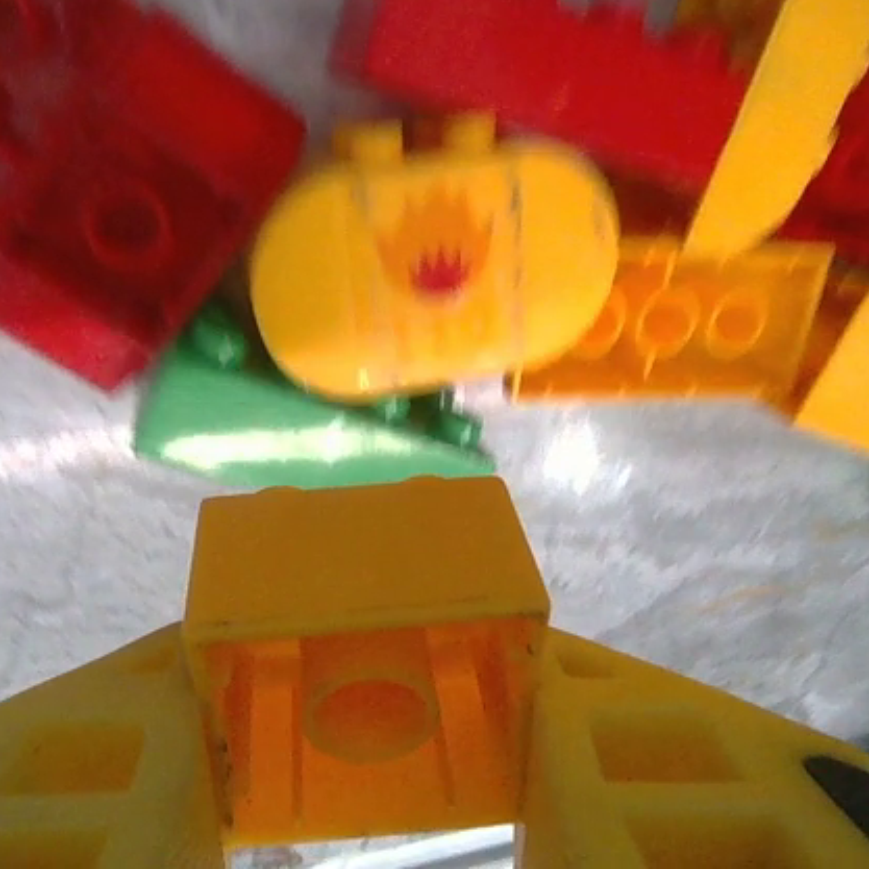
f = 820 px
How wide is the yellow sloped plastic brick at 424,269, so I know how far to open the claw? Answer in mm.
39mm
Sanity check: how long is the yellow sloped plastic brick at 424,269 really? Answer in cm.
6.2cm
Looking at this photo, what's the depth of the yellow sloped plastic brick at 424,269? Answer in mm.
134mm
